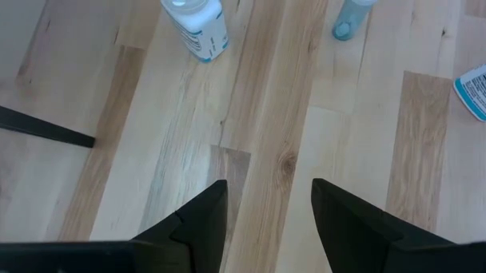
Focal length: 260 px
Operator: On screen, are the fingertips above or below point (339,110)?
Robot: Below
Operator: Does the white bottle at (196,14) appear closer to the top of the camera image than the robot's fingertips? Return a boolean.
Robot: True
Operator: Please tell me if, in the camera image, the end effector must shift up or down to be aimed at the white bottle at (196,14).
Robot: Up
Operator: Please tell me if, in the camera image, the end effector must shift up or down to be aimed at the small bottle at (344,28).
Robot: Up
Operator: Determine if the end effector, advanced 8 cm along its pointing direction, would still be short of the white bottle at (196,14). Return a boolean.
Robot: True
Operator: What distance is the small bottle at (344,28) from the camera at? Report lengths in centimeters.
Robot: Approx. 25.0 cm
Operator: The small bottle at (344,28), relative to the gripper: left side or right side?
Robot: Right
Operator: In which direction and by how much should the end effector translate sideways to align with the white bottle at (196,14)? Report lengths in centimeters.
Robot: Left by 4.9 cm
